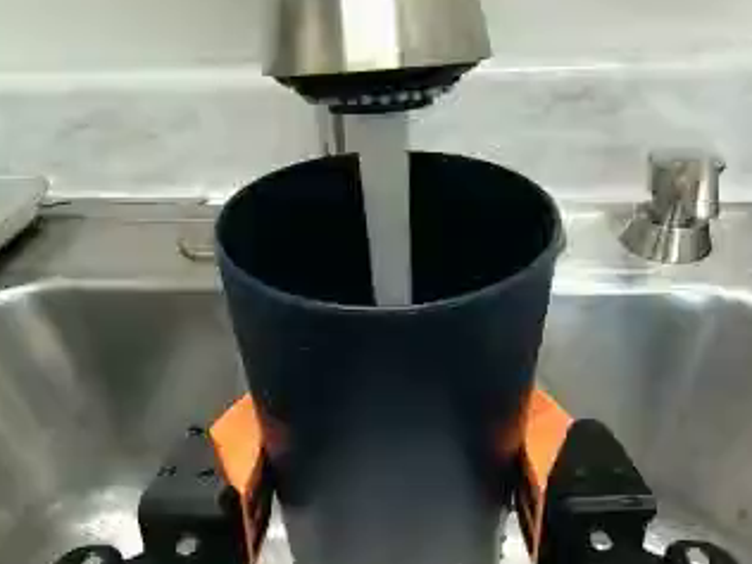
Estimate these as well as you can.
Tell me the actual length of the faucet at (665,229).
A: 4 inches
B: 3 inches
B
